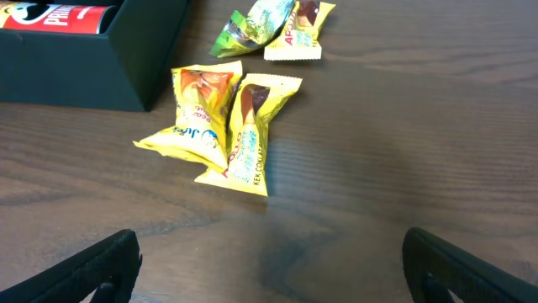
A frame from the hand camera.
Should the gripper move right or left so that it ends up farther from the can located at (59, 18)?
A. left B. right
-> B
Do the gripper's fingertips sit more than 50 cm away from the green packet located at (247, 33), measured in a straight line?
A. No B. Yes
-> A
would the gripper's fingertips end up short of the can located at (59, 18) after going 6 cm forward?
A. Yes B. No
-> A
